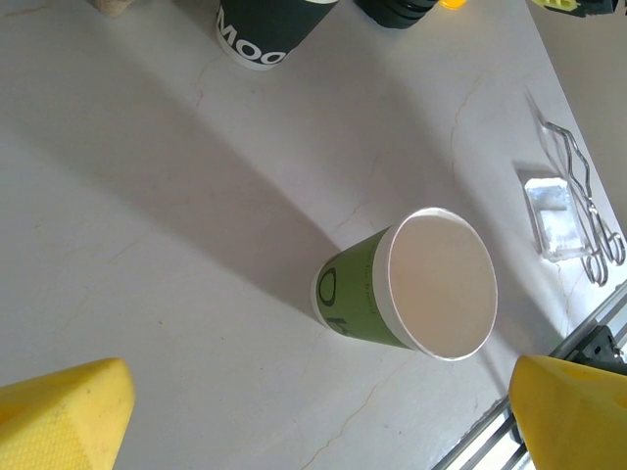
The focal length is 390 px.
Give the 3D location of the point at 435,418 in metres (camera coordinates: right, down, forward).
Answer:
(0.105, 0.160, 0.332)

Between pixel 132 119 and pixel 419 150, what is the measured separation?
0.267 meters

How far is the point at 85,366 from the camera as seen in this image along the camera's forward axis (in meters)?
0.086

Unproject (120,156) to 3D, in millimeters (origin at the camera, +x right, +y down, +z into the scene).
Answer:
(-129, -52, 254)

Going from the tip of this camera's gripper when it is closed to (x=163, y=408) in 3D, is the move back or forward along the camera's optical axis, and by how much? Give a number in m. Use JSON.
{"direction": "forward", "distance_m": 0.141}

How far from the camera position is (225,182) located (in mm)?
286

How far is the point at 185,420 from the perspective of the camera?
239 millimetres

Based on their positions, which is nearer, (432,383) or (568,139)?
(432,383)

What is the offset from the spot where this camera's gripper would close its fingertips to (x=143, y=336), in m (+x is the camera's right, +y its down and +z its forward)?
(-0.108, 0.028, 0.145)

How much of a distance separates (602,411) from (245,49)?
0.998ft

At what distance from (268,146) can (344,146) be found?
74 mm

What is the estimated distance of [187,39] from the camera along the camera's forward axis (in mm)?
296

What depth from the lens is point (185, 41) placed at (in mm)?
294

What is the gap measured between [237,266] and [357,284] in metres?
0.093

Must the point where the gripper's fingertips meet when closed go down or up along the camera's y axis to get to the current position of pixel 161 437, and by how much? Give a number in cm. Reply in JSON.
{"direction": "down", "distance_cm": 8.8}

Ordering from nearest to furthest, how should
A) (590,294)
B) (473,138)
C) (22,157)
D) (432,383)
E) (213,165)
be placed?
1. (22,157)
2. (213,165)
3. (432,383)
4. (473,138)
5. (590,294)

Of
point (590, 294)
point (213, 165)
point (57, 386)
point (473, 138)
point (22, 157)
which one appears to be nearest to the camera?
point (57, 386)

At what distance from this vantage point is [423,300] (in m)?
0.265

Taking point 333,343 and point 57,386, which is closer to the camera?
point 57,386

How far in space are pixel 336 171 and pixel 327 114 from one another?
5.5cm

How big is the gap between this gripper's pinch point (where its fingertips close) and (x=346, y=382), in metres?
0.221

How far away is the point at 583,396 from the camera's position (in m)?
0.070

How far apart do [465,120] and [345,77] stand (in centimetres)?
16.5

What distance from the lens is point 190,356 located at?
249 millimetres

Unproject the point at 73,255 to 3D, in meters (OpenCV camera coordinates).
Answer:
(-0.144, 0.012, 0.230)

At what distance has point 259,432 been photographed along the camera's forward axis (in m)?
0.259
